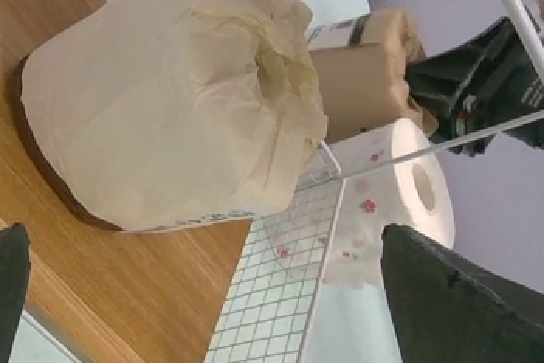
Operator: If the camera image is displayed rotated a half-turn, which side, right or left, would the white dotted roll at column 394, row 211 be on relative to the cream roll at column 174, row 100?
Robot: left
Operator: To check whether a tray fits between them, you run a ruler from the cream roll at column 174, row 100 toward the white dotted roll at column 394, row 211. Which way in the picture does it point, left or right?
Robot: right
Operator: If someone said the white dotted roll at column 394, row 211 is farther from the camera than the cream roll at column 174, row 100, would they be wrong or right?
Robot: right
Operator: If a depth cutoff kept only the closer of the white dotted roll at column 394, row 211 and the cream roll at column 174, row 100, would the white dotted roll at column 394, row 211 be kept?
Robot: no
